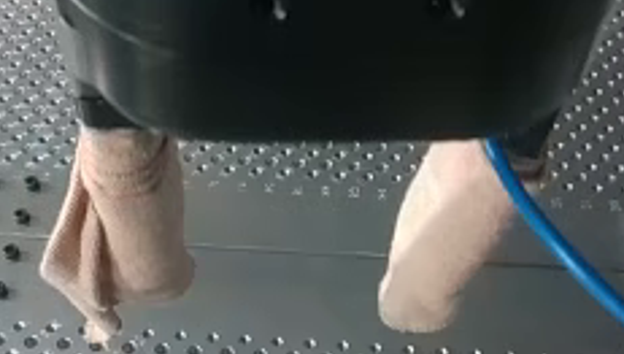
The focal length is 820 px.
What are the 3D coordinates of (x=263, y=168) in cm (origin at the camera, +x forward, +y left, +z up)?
(59.0, 3.5, 0.6)

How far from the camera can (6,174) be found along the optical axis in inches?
22.43

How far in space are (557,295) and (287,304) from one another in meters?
0.172

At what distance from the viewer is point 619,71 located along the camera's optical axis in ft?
2.244

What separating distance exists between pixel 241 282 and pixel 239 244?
1.19 inches

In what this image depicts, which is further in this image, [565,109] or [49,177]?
[565,109]

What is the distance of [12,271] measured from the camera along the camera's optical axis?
516mm

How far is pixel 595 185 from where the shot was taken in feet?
1.969

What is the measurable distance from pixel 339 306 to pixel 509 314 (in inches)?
4.19

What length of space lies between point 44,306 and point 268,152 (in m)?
0.196

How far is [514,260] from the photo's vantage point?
21.72 inches

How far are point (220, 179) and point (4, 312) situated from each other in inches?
6.81

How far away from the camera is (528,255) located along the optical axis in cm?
55.5

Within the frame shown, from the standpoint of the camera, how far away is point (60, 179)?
57.2 cm

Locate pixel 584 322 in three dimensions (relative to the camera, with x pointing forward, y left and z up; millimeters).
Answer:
(523, -169, -91)

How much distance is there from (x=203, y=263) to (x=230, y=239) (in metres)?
0.027

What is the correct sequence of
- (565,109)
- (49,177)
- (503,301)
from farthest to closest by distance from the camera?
(565,109) → (49,177) → (503,301)

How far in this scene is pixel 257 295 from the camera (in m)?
0.518

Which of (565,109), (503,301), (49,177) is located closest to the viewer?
(503,301)

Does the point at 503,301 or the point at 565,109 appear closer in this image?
the point at 503,301

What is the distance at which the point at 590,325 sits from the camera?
521 mm

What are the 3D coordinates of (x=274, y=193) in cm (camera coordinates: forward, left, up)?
(57.5, 2.7, -1.1)
